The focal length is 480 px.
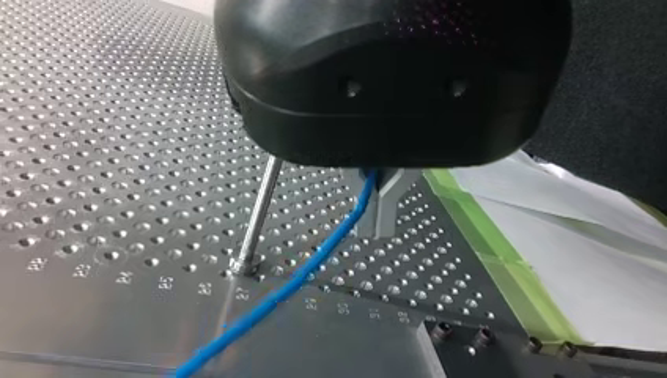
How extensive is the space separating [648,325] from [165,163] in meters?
0.41

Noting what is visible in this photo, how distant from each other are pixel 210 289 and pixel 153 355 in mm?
52

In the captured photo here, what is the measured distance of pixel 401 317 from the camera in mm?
294

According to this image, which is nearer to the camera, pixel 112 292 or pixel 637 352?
pixel 112 292

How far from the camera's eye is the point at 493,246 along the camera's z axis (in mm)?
420

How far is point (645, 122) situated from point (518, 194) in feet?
1.07

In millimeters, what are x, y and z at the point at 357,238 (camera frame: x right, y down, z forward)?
(14, 26, 354)

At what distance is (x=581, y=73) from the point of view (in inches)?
31.19

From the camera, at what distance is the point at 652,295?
45.6cm

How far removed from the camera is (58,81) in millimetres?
407

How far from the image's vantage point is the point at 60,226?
0.852ft

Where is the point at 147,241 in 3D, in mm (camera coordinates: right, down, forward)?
(-109, 21, 273)

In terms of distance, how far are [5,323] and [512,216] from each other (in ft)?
1.44

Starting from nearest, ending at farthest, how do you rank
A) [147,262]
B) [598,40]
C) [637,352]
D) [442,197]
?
[147,262] < [637,352] < [442,197] < [598,40]

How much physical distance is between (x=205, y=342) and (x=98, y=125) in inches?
8.79

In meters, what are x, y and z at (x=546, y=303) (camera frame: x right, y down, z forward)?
(0.160, 0.076, 0.370)

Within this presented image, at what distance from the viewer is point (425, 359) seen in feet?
0.88

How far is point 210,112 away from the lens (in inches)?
18.06

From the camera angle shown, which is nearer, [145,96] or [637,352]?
[637,352]

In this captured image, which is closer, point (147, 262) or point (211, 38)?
point (147, 262)

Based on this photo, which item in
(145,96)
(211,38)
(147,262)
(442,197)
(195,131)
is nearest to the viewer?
(147,262)

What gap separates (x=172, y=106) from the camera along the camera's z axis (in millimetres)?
441

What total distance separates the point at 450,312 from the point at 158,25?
551 millimetres
